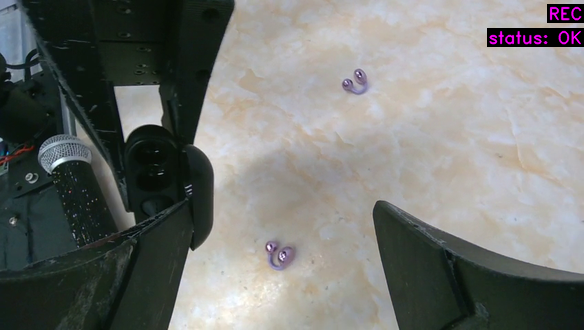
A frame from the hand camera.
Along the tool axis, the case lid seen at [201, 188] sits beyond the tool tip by 1.6 centimetres.
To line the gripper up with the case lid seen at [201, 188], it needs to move 4.5 centimetres left.
